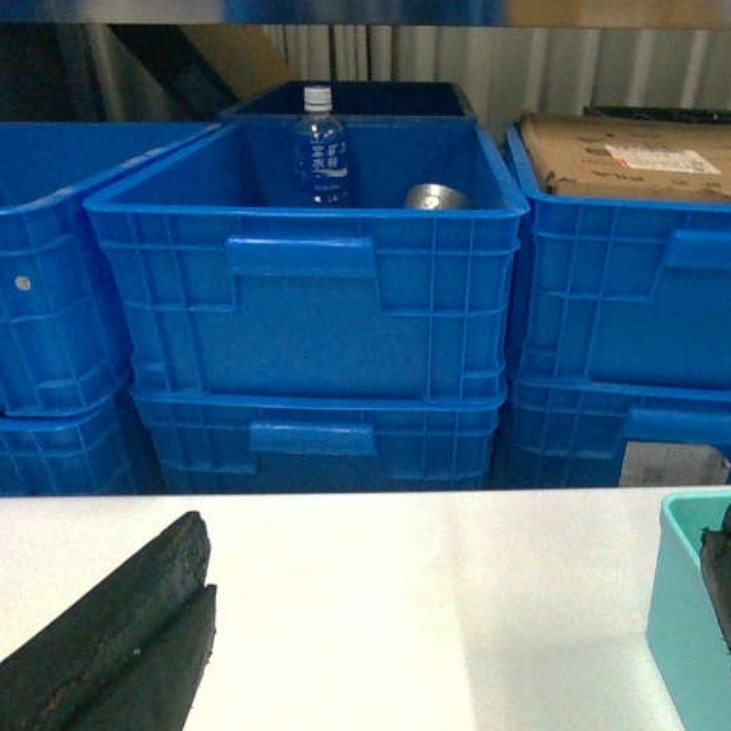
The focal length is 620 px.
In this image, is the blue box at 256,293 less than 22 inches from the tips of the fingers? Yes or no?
Yes.
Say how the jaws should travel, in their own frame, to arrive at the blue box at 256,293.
Left: 4.8 inches, down: 4.2 inches and forward: 13.9 inches.
